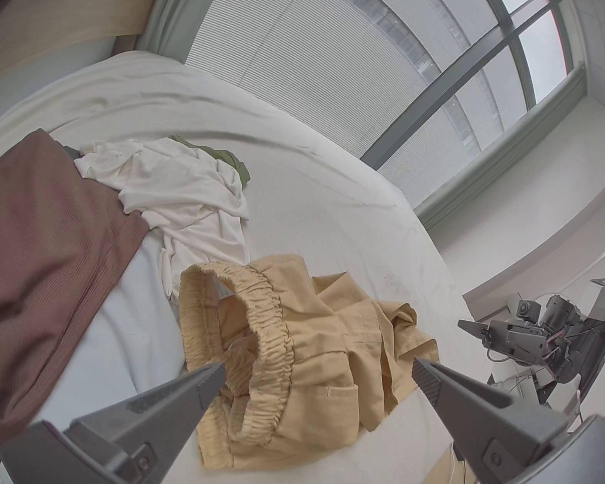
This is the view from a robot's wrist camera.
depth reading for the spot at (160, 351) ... 14 centimetres
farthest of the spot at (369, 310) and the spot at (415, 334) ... The spot at (415, 334)
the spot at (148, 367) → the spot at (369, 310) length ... 24 centimetres
